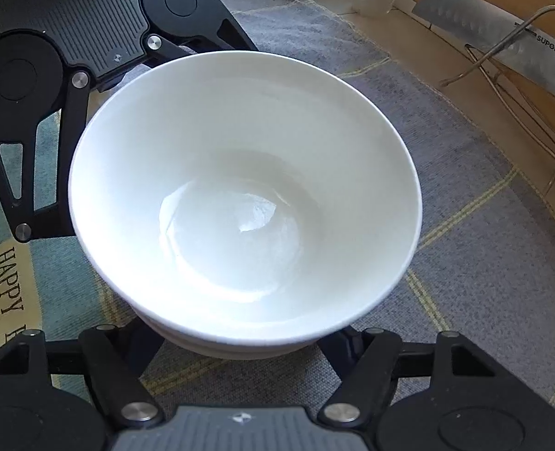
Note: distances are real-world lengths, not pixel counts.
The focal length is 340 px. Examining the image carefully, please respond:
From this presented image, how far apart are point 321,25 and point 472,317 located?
0.305 meters

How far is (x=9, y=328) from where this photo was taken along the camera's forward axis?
0.478 feet

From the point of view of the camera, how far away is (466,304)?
0.179m

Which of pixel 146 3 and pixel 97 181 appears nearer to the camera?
pixel 97 181

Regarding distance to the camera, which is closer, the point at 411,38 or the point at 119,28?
the point at 119,28

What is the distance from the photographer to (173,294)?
0.107 metres

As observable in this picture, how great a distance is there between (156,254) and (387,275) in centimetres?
7.7

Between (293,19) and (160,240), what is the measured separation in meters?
0.309

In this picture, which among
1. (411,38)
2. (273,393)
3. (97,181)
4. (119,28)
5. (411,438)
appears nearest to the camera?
(411,438)

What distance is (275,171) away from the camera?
13.9 centimetres

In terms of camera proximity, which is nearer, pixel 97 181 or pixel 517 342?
pixel 97 181

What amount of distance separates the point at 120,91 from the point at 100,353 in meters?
0.080

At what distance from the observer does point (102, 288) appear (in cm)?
16.7

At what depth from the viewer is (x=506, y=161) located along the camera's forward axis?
9.63 inches

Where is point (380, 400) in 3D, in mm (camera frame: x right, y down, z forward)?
(22, 36, 62)

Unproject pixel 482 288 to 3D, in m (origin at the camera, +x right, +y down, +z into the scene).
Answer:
(0.131, 0.038, 0.186)

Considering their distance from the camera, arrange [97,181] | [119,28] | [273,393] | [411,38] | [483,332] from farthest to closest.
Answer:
[411,38] → [483,332] → [273,393] → [119,28] → [97,181]

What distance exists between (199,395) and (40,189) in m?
0.167

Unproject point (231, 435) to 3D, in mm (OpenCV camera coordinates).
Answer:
(-7, 34, 47)

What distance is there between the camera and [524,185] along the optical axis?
0.234 meters

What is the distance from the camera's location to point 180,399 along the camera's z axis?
142mm

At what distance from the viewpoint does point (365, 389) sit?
65 mm

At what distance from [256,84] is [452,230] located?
0.158 metres
